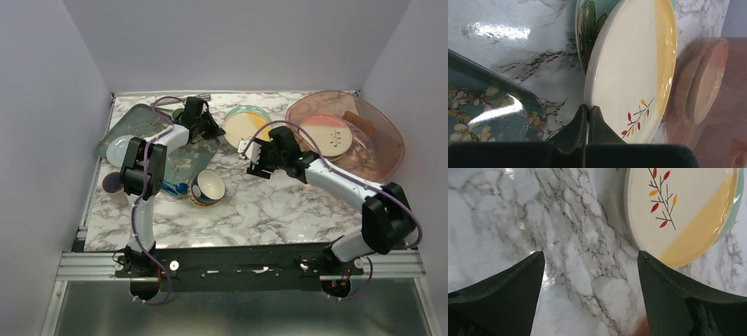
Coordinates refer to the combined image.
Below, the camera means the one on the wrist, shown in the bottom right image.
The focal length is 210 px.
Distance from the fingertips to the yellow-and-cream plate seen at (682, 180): 18 cm.
